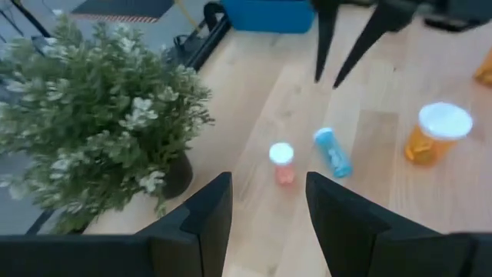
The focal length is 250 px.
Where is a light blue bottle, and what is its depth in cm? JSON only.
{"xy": [335, 157], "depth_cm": 30.0}
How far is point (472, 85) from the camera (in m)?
0.34
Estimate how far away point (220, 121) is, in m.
0.39
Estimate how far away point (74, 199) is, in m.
0.20
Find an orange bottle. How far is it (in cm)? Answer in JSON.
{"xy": [443, 127], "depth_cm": 24.2}
